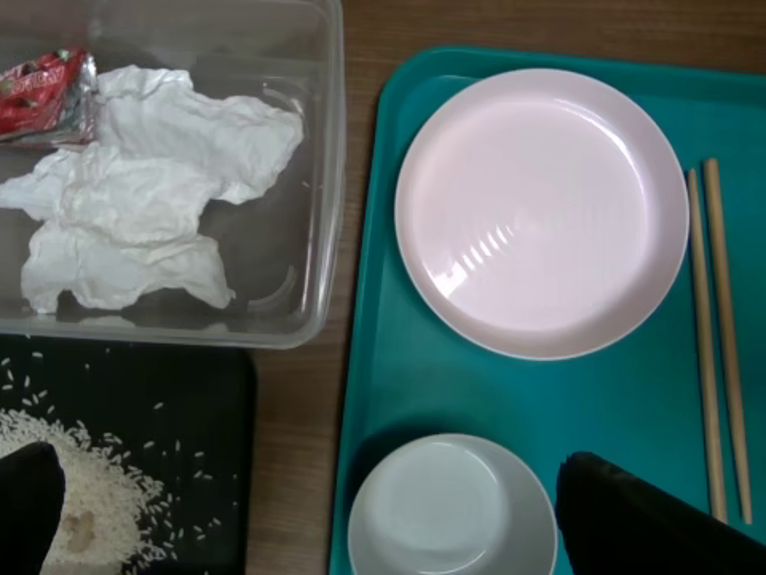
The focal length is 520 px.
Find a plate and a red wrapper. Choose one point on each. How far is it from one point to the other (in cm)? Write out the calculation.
Plate: at (543, 192), depth ≈ 34.8 cm
Red wrapper: at (29, 109), depth ≈ 31.8 cm
Offset in the image plane ≈ 33.3 cm
Depth offset = 34.8 - 31.8 = 3.0 cm
Distance = √(offset in the image plane² + depth offset²) = √(33.3² + 3.0²) = 33.4 cm
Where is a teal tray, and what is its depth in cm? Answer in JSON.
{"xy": [610, 404], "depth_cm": 34.6}
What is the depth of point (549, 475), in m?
0.345
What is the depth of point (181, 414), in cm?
34.7
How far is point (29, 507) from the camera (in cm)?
8.4
